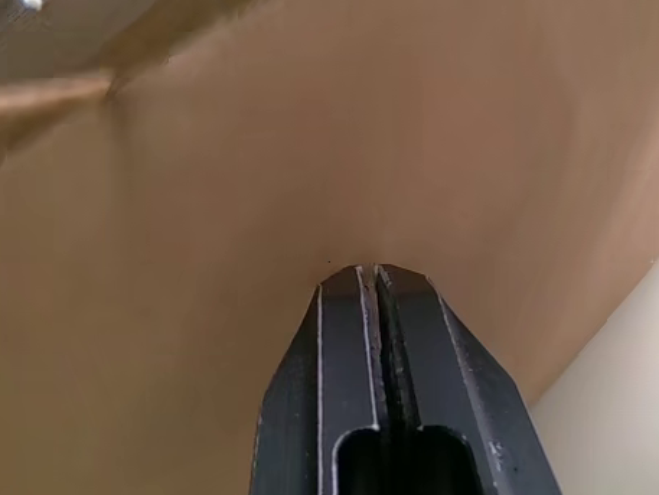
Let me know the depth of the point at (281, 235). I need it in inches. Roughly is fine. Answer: 3 inches.
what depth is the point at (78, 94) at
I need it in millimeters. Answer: 65 millimeters.
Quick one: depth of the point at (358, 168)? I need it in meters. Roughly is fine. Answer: 0.09 meters.
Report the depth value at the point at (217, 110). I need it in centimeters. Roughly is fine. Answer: 7 centimeters.
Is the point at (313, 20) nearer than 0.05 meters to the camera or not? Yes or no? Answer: No.
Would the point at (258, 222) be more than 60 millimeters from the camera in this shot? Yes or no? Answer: Yes.
